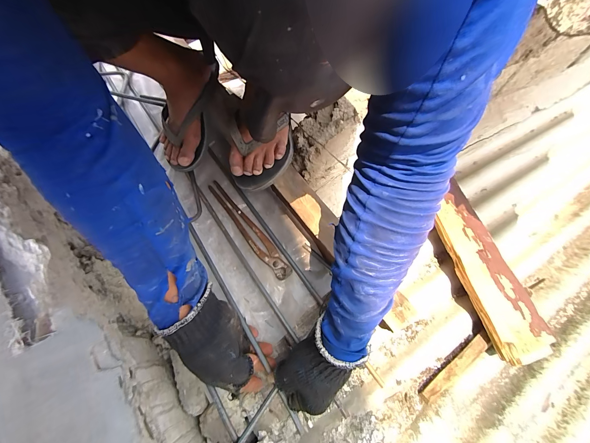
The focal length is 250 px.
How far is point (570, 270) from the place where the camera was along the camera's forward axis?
0.578 meters

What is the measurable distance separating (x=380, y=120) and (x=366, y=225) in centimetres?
9.4

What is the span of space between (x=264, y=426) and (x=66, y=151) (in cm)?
43.1

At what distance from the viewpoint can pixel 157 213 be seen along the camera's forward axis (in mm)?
258

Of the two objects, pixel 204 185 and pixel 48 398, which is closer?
pixel 48 398

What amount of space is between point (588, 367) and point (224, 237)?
0.738m

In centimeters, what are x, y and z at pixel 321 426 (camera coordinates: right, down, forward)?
(4.1, 31.5, 39.3)

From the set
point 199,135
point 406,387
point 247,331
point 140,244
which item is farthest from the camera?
point 199,135

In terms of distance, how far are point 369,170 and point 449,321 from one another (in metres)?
0.427

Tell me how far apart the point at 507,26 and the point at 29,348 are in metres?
0.346

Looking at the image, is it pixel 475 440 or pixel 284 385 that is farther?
pixel 475 440

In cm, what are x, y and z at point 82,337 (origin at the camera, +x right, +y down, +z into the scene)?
(-15.8, 8.6, 19.0)

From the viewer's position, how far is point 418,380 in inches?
17.32

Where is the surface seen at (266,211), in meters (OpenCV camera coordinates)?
(-0.056, -0.020, 0.496)

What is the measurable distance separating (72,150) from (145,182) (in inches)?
2.31

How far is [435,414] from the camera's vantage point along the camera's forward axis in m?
0.410

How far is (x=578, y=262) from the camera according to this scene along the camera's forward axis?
0.591 meters

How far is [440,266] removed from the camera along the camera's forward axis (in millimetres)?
560

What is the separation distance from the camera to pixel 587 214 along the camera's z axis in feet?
2.157

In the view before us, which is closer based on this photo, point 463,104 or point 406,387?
point 463,104

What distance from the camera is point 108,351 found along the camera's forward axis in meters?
0.193

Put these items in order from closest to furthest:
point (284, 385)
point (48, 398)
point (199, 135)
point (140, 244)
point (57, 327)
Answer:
1. point (48, 398)
2. point (57, 327)
3. point (140, 244)
4. point (284, 385)
5. point (199, 135)

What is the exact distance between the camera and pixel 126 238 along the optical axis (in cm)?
24.2
